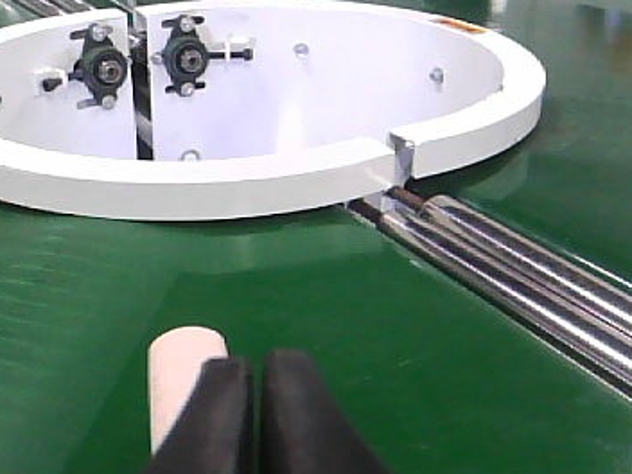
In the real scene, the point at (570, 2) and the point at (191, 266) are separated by 97.8 cm, point to point.
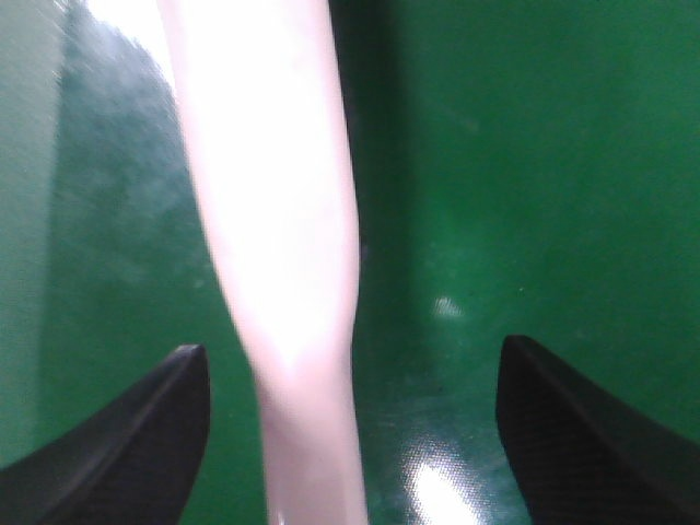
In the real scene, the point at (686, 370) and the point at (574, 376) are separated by 12.5 cm, point to point.
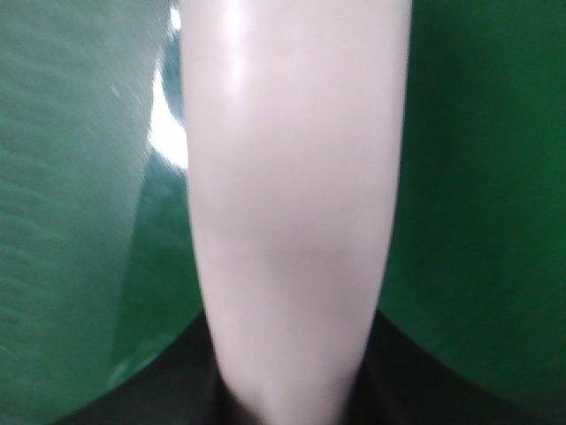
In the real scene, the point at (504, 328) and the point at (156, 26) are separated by 28.0 cm, point to point.
